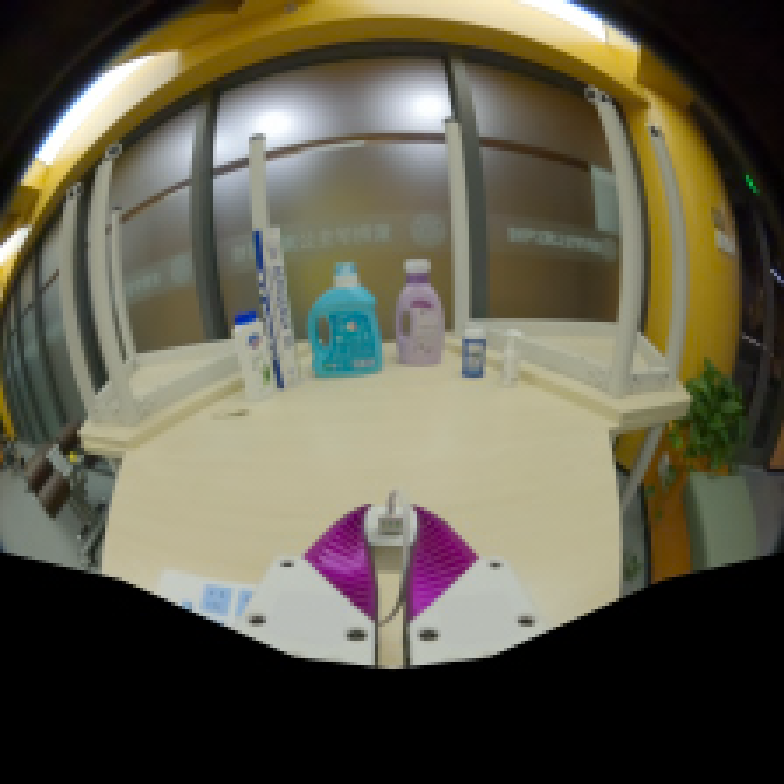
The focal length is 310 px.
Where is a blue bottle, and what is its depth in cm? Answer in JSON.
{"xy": [351, 348], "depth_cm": 73.1}
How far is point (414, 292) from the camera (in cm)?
73.4
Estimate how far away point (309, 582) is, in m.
0.080
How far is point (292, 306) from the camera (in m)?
1.061
